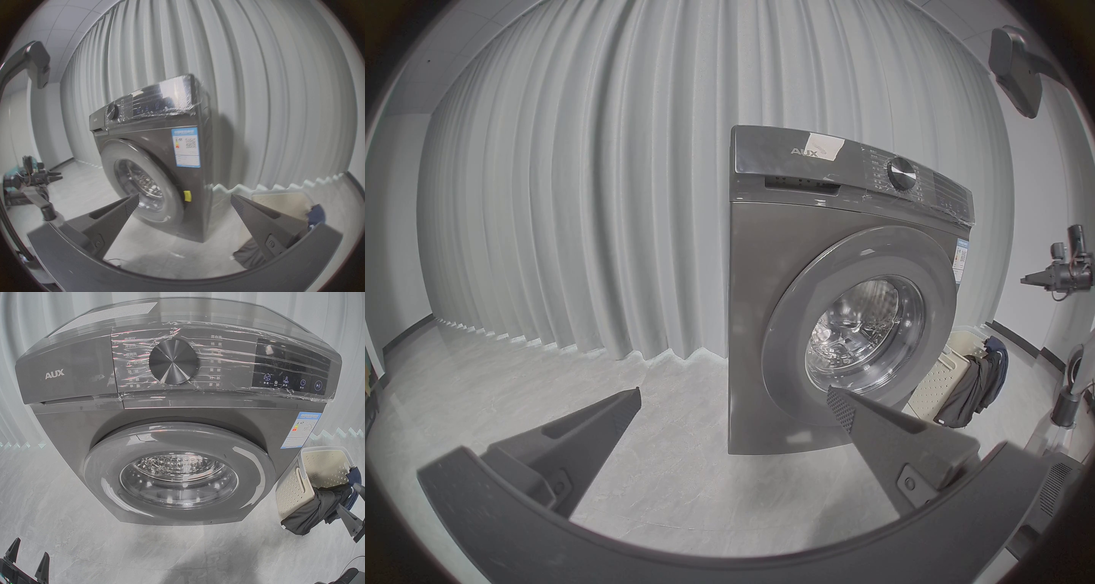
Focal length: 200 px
Is it the case that the point at [731, 446] lies farther from the camera than the curtain seen at [555, 228]? Yes or no?
Answer: no
The point at [601, 252] and the point at [751, 426]: which of them is farther from the lens?
Answer: point at [601, 252]
The point at [623, 316] vs the point at [593, 193], which is nearer the lens?
Answer: point at [593, 193]
0.16 m: is the point at [756, 379] farther than that from the camera? Yes or no?
Answer: yes
Can you tell how far the point at [856, 409] is from the camera? [metres] Just the number.
Answer: 0.072
